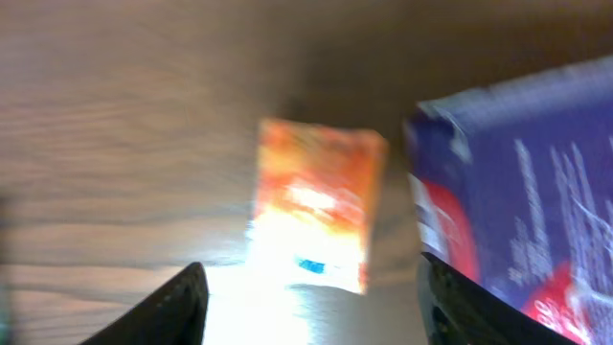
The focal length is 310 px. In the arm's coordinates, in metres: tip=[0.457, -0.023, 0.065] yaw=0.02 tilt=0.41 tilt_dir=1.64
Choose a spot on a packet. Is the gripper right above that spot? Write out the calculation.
Packet: at (320, 162)
Spot straight below the gripper: (305, 247)
Gap right in the image ~ 0.006 m
Gap up in the image ~ 0.038 m
Image right, in the arm's axes = (cos(yaw), sin(yaw)) = (cos(0.02), sin(0.02)) = (1.000, 0.020)
Image up, in the arm's axes = (-sin(yaw), cos(yaw)) = (-0.020, 1.000)
Move = gap right * image right + gap up * image up = 0.006 * (1.000, 0.020) + 0.038 * (-0.020, 1.000) = (0.005, 0.038) m
New position = tip + move = (0.457, -0.023) + (0.005, 0.038) = (0.462, 0.015) m
Length of the move = sqrt(0.005**2 + 0.038**2) = 0.038 m
Lined up (within 0.02 m)? 0.038 >= 0.02, so no
